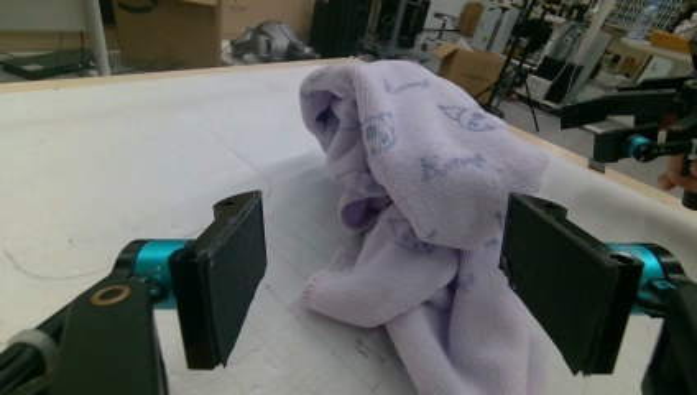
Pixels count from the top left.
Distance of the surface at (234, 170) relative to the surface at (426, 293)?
Approx. 0.169 metres.
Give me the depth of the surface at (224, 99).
Approx. 0.359 metres.
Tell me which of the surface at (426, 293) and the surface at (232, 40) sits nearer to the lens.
The surface at (426, 293).
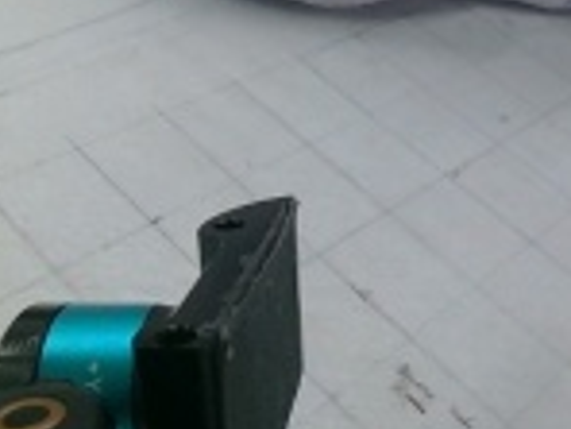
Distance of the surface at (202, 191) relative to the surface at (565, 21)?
Approx. 0.130 metres.
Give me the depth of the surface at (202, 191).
Approx. 0.166 metres.
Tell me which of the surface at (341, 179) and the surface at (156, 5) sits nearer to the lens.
The surface at (341, 179).
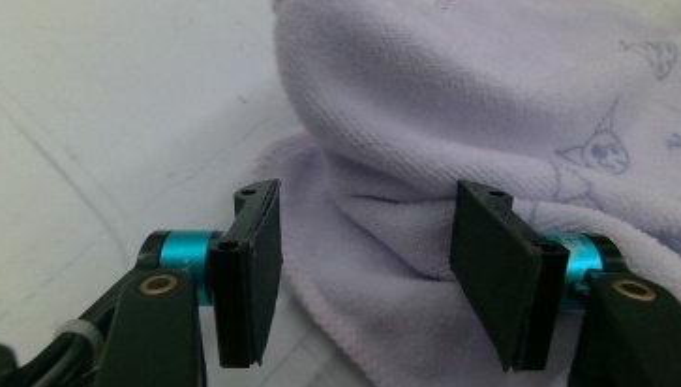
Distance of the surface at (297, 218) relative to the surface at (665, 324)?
Approx. 0.076 metres.
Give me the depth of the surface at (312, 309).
Approx. 0.104 metres.
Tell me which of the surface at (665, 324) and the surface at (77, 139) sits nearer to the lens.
The surface at (665, 324).
